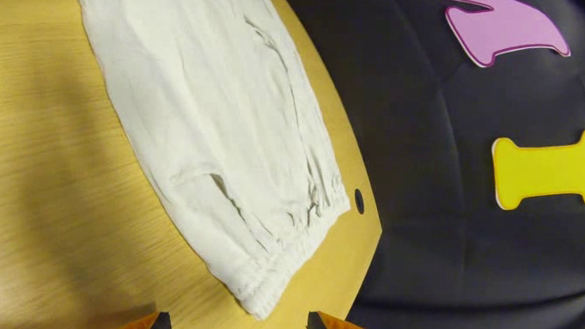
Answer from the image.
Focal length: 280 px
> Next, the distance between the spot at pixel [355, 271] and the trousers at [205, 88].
Approx. 17.3 in
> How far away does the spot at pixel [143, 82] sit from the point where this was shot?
Approx. 6.7 in
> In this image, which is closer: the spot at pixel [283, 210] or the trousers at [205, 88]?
The trousers at [205, 88]
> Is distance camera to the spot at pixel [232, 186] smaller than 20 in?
Yes
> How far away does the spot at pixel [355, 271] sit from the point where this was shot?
Approx. 18.8 in
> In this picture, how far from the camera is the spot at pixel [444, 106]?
Approx. 22.9 in
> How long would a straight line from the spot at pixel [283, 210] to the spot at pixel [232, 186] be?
Approx. 3.1 in
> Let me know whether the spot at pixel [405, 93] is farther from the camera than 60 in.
No
